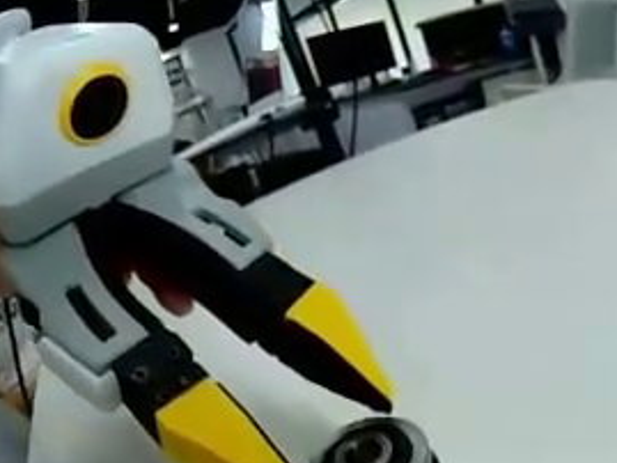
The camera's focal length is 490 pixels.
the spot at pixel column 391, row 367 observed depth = 21.7 cm
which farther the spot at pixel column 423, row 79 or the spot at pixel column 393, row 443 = The spot at pixel column 423, row 79
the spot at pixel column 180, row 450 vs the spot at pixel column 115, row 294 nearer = The spot at pixel column 180, row 450
